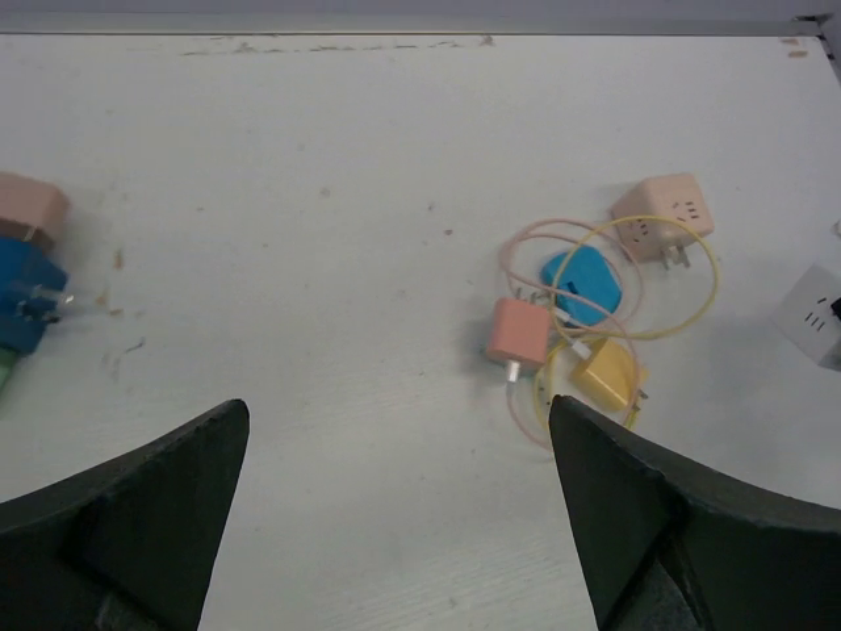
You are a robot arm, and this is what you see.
What is the forward (approach-axis) distance from the jaw tips to the socket near column 804, row 316? I need it in cm. Just the number.
16.9
What is the forward (approach-axis) distance from the jaw tips to the yellow plug near column 602, row 375? I need it in cm. Just the number.
14.4
What is the forward (approach-axis) distance from the jaw tips to the blue plug near column 30, row 279? I need it in cm. Just the number.
15.2
Which side of the fingers is the yellow plug near column 602, row 375 on, and how far over? I need it in cm. Just the number. Count right as positive.
14.0
Give the lateral move that would center the gripper on the blue plug near column 30, row 279. I need it in cm. Just the number. Use signs: + is right.
-24.1
